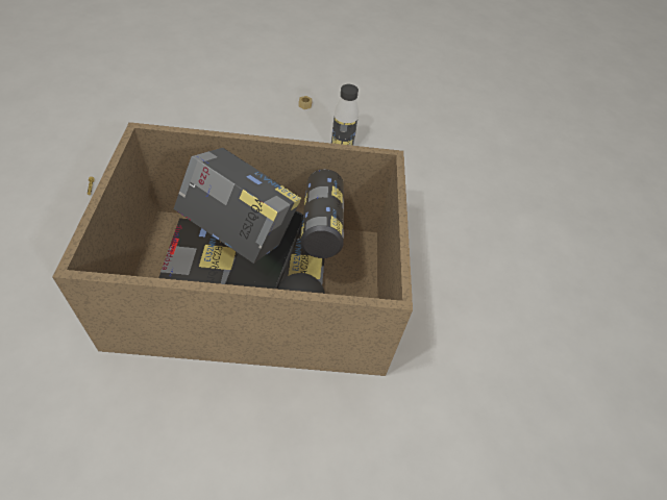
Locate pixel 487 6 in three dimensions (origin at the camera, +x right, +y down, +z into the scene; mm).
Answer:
(424, -672, 1366)

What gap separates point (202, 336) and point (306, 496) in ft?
0.724

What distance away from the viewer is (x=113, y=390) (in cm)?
61.9

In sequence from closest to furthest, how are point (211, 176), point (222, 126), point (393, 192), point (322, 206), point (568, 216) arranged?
1. point (211, 176)
2. point (322, 206)
3. point (393, 192)
4. point (568, 216)
5. point (222, 126)

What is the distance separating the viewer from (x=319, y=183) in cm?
66.0

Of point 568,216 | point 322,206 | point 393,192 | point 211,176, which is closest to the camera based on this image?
point 211,176

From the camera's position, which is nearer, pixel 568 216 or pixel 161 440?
pixel 161 440

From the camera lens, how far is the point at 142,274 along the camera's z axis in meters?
0.724

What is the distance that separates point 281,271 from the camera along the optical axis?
652mm

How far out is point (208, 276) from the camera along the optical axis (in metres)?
0.713

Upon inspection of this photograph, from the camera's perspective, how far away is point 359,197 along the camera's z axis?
2.470ft

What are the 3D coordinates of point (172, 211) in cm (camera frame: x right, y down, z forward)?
(-26.1, -6.2, 80.1)

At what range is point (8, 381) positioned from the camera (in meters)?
0.613

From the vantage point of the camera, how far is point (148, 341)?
2.027 ft

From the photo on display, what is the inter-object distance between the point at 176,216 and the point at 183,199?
0.674 ft

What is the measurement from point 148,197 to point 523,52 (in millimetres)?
981

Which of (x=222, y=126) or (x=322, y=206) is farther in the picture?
(x=222, y=126)

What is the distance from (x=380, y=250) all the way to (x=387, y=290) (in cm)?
11.1

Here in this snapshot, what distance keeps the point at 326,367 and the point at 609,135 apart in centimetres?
81.3

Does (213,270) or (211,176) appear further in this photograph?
(213,270)

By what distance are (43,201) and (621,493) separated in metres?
0.917

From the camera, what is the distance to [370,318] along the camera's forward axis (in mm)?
547

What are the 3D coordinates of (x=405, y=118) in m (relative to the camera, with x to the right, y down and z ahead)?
(0.149, -0.272, 1.019)
